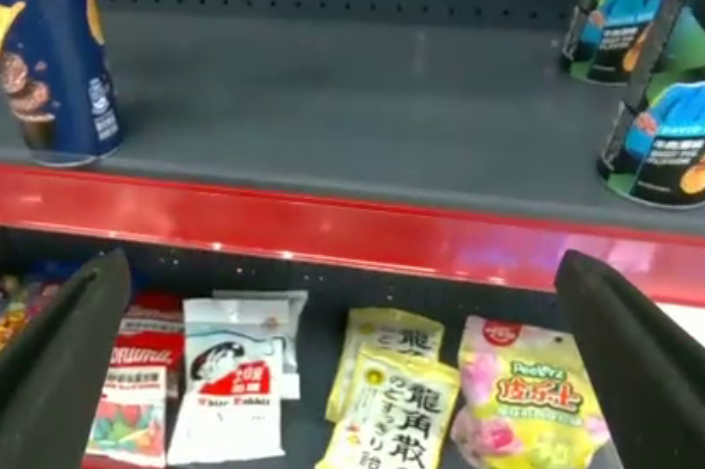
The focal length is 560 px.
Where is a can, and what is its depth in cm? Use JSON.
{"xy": [36, 17], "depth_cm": 28.4}
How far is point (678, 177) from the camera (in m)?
0.298
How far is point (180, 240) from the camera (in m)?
0.356
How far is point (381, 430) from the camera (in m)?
0.660
